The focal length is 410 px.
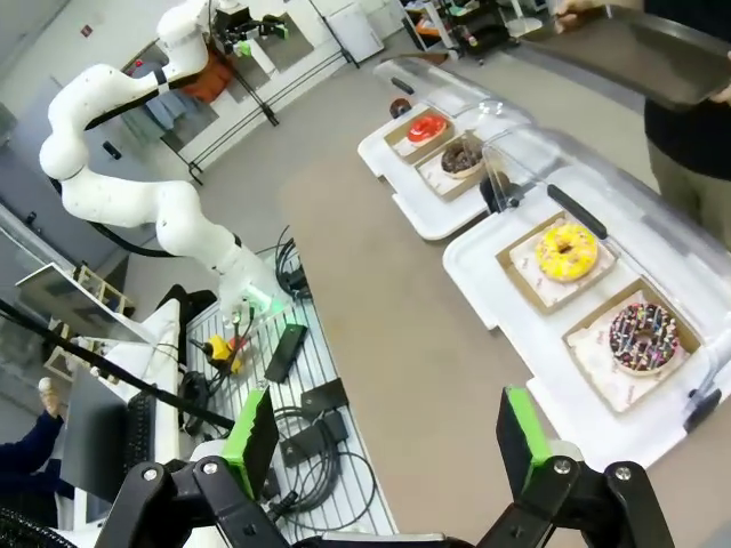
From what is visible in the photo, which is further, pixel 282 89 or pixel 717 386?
pixel 282 89

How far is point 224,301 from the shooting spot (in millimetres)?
1070

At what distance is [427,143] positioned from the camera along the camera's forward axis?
877 mm

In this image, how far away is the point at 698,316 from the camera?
0.397 meters

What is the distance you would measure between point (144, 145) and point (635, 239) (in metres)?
4.194

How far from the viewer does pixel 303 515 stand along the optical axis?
0.713 m

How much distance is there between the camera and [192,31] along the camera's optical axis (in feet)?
2.494

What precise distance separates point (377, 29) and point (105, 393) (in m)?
3.758

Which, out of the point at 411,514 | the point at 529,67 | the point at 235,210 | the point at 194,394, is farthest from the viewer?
the point at 235,210

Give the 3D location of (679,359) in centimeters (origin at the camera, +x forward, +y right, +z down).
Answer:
(39.9, 37.8, 9.2)

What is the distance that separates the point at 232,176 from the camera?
11.443ft

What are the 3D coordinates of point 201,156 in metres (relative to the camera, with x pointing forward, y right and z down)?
(3.877, -1.676, -1.280)

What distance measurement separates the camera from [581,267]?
53.2cm

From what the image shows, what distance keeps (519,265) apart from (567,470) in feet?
1.853

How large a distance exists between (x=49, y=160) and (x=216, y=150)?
11.503 ft

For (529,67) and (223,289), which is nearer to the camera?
(223,289)

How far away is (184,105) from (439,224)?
3655 millimetres

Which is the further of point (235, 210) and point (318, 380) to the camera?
point (235, 210)

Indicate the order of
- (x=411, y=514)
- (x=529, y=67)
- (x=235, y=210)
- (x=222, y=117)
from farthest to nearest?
(x=222, y=117), (x=235, y=210), (x=529, y=67), (x=411, y=514)

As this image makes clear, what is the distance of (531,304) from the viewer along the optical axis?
1.863 feet

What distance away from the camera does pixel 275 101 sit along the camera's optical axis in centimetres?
375.9

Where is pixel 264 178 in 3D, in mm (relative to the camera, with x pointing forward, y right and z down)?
(3111, -796, -813)

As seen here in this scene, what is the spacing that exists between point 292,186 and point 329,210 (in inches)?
8.55
